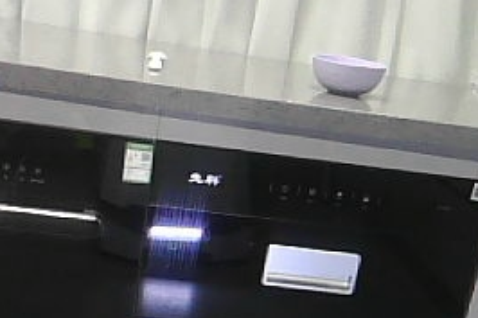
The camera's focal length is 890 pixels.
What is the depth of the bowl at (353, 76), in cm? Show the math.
Actual span ~ 11.7 cm
Edges: (312, 69), (379, 82)
Span in pixels = sqrt((379 - 312)**2 + (82 - 69)**2) = 68 px
Depth = focal length * actual span / span in pixels = 890 * 11.7 / 68 = 153.1 cm
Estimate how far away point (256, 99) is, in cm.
139.7
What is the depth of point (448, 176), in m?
1.491
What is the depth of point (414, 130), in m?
1.438
